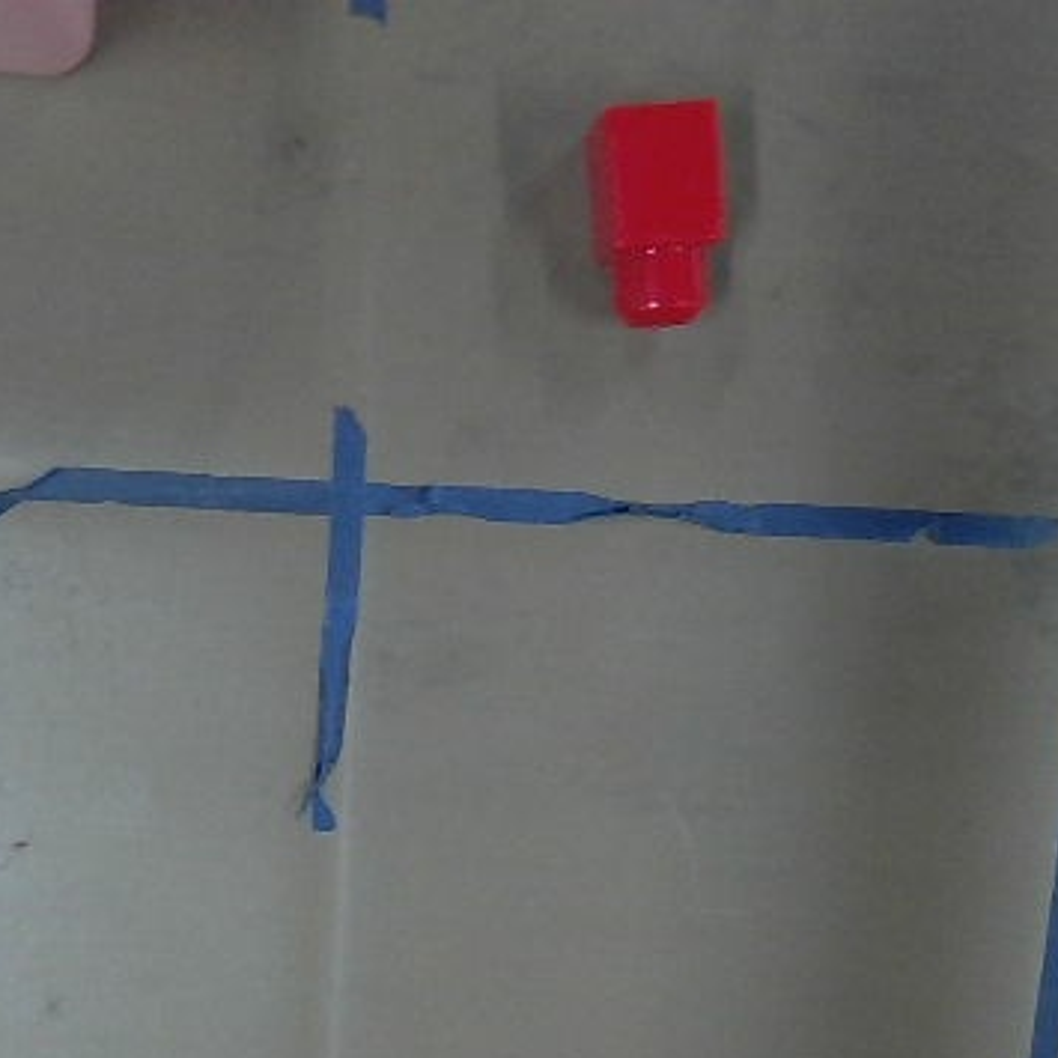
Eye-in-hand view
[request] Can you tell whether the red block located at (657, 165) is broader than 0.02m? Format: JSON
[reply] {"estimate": true}
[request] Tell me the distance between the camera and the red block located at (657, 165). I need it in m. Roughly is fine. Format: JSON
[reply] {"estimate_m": 0.37}
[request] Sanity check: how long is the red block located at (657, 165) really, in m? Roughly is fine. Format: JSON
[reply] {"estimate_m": 0.06}
